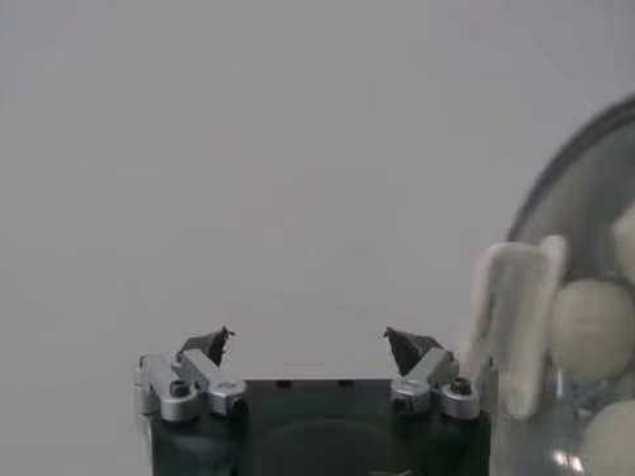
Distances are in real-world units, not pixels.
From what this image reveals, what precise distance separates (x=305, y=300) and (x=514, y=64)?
436 mm

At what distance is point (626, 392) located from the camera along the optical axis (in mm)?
328

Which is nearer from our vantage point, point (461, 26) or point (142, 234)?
point (142, 234)

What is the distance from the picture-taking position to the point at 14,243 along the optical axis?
53.4cm

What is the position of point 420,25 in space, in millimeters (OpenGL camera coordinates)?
(139, 288, -593)

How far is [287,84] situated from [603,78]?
43.0 cm

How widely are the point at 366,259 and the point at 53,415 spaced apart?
1.591 ft

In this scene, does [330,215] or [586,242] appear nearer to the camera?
[586,242]

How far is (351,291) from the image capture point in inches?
23.60

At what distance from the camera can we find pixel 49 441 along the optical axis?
1.804ft

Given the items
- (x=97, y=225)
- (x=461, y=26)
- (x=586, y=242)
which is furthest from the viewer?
(x=461, y=26)

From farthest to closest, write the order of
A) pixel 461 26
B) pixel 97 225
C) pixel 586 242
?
pixel 461 26 → pixel 97 225 → pixel 586 242

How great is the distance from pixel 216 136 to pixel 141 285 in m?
0.225

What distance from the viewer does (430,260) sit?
23.99 inches

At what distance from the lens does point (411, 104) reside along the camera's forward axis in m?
0.599

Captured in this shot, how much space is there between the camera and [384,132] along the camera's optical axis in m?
0.596

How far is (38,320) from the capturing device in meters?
0.546

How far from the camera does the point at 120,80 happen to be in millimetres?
541

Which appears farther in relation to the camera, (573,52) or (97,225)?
(573,52)

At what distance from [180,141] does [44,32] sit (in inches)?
8.72

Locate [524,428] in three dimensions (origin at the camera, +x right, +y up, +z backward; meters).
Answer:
(0.175, -0.162, -0.373)

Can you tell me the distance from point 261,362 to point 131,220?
0.262 m

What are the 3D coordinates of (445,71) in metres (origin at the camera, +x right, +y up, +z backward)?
(0.175, 0.228, -0.604)
